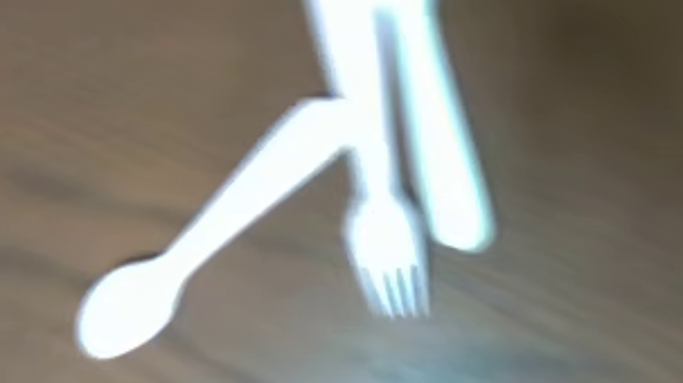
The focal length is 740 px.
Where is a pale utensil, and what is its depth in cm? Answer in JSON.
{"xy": [131, 303], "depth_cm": 33.4}
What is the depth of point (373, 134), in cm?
31.4
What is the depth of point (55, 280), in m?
0.338
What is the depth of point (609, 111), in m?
0.303
